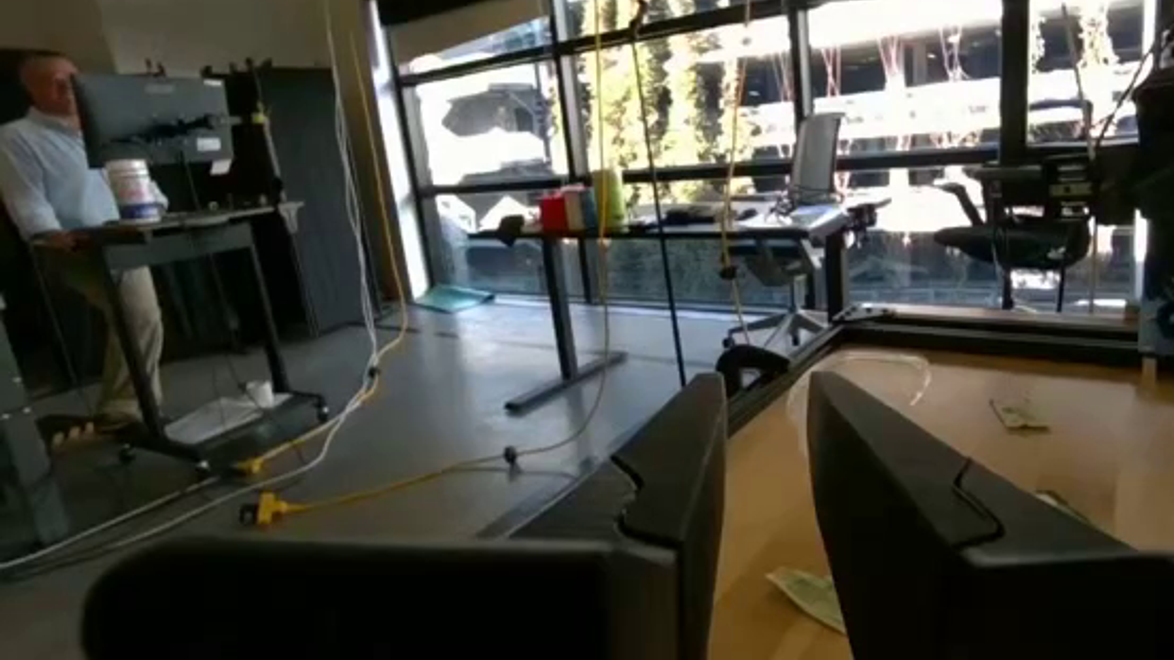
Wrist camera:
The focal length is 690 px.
How wide must the gripper open to fit around the monitor at (153, 117), in metres? Leave out the unit.
=> 0.30
